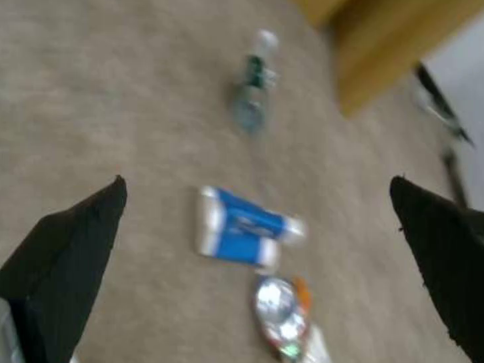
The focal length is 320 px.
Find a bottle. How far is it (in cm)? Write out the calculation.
Pixel: (249, 108)
Edge pixels: (246, 130), (268, 31)
Apparent size = sqrt((268 - 246)^2 + (130 - 31)^2) = 101 px
True size: about 16.6 cm
Depth = focal length * true size / apparent size = 320 * 16.6 / 101 = 52.6 cm
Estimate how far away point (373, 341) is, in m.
0.55
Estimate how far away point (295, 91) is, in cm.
63.8
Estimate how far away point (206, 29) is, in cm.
51.6
